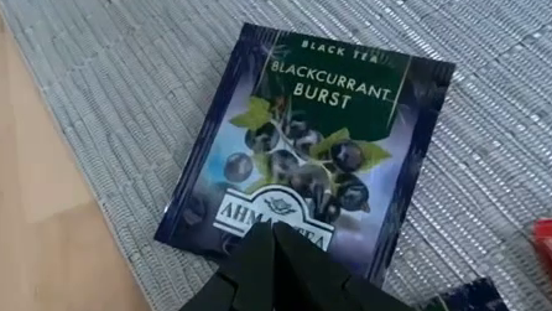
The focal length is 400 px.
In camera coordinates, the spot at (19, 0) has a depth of 15 centimeters.
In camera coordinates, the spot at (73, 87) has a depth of 13 centimeters.
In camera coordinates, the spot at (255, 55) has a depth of 12 centimeters.
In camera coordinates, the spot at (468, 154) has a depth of 11 centimeters.
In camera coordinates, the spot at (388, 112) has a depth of 11 centimeters.
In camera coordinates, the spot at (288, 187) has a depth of 11 centimeters.
